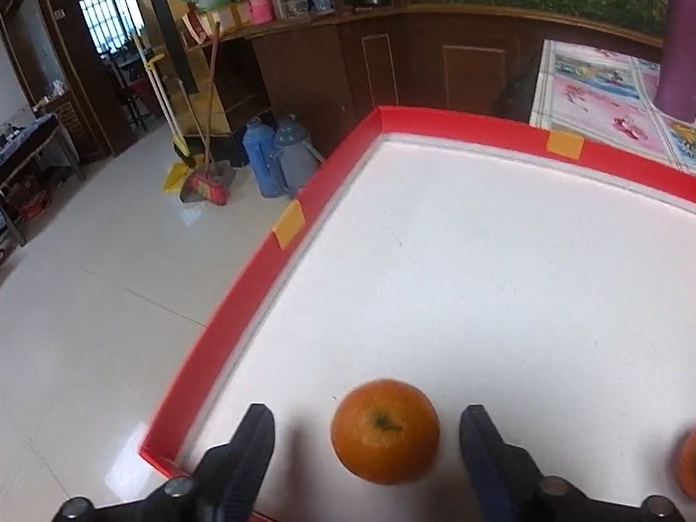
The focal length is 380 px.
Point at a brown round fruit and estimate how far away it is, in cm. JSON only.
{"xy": [386, 425], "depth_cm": 10.9}
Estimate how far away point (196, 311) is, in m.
1.301
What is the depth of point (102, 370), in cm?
119.9
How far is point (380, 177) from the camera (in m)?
0.234
